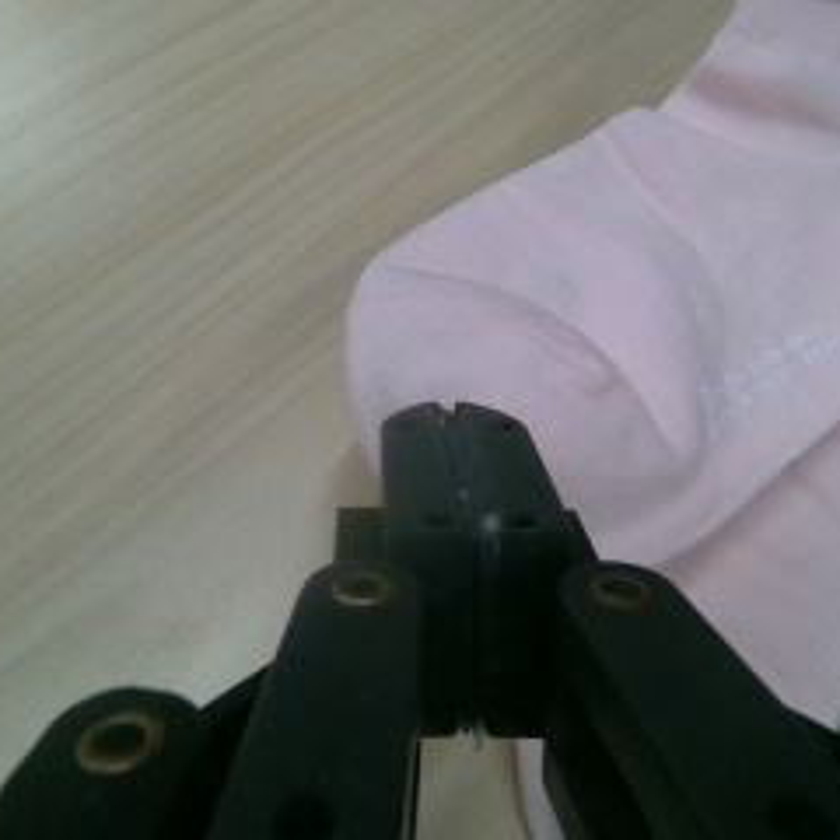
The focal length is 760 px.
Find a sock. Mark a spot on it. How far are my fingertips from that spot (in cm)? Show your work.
Where the fingertips would meet: at (439, 470), depth ≈ 11.4 cm
Sock: at (670, 295), depth ≈ 14.6 cm
Ahead = object depth - fingertip depth = 14.6 - 11.4 = 3.2 cm
Right of the fingertips ≈ 4.7 cm
Down from the fingertips ≈ -3.2 cm
Total distance = sqrt(ahead^2 + right^2 + down^2) = sqrt(3.2^2 + 4.7^2 + (-3.2)^2) = 6.5 cm
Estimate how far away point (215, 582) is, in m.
0.157
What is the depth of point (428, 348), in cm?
11.7
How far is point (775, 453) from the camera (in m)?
0.150
